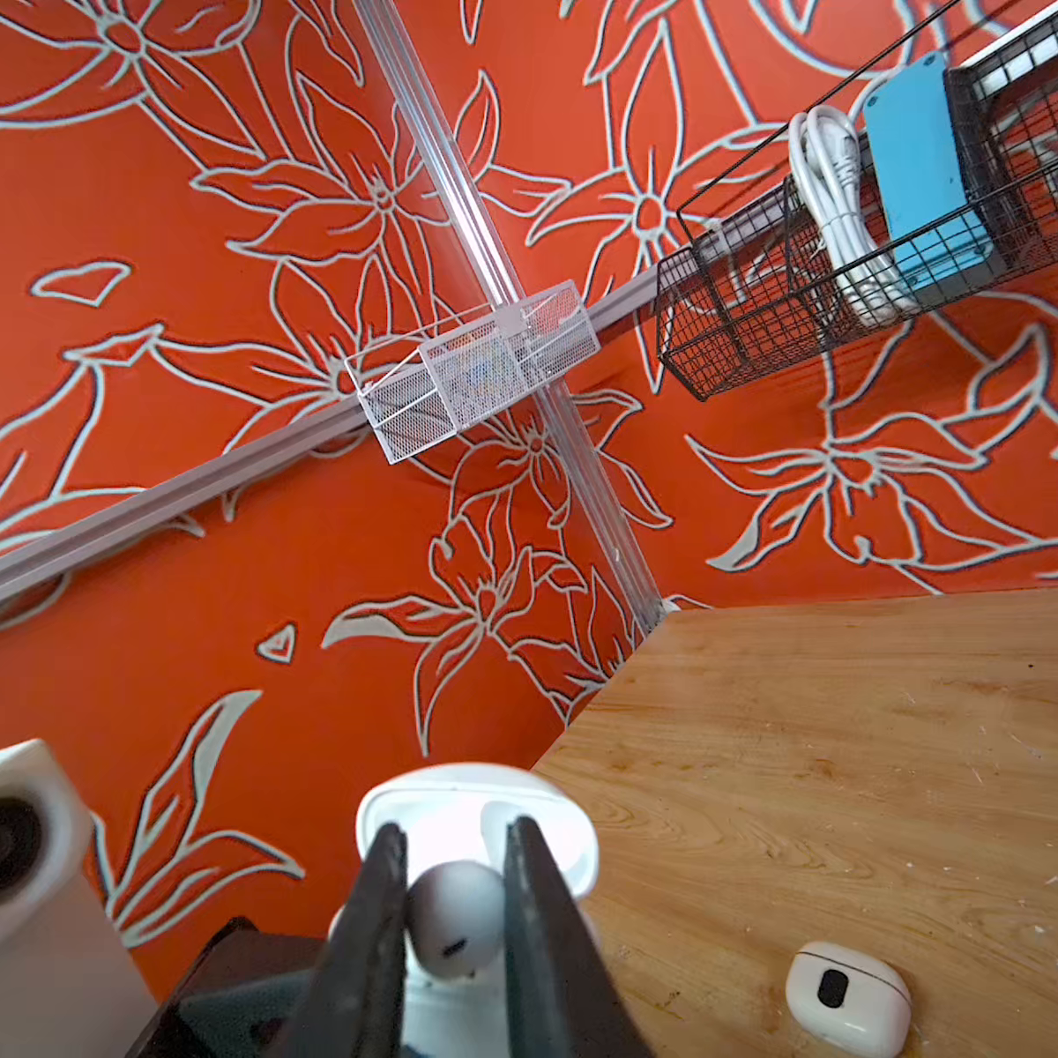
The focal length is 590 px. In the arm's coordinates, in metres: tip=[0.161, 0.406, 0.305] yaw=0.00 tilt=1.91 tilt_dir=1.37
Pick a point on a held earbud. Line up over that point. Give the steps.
Held earbud: at (457, 915)
Spot straight below the gripper: (461, 867)
Gap right in the picture ≈ -0.002 m
Gap up in the picture ≈ -0.006 m
Picture right, in the arm's axes = (cos(yaw), sin(yaw)) = (cos(0.00), sin(0.00)) = (1.000, 0.000)
Picture up, in the arm's axes = (-sin(yaw), cos(yaw)) = (0.000, 1.000)
Move = gap right × picture right + gap up × picture up = -0.002 × (1.000, 0.000) + (-0.006) × (0.000, 1.000) = (-0.002, -0.006) m
New position = tip + move = (0.161, 0.406) + (-0.002, -0.006) = (0.159, 0.400) m
Length of the move = √((-0.002)² + (-0.006)²) = 0.006 m
Lined up already (within 0.02 m)? 0.006 < 0.02, so yes
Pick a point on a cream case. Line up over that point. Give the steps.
Cream case: at (845, 999)
Spot straight below the gripper: (461, 867)
Gap right in the picture ≈ 0.080 m
Gap up in the picture ≈ 0.187 m (measured parallel to the ground, though from here the point appears below the landing spot)
Picture right, in the arm's axes = (cos(yaw), sin(yaw)) = (cos(0.00), sin(0.00)) = (1.000, 0.000)
Picture up, in the arm's axes = (-sin(yaw), cos(yaw)) = (0.000, 1.000)
Move = gap right × picture right + gap up × picture up = 0.080 × (1.000, 0.000) + 0.187 × (0.000, 1.000) = (0.080, 0.187) m
New position = tip + move = (0.161, 0.406) + (0.080, 0.187) = (0.241, 0.593) m
Length of the move = √(0.080² + 0.187²) = 0.203 m
Lined up already (within 0.02 m)? 0.203 ≥ 0.02, so no
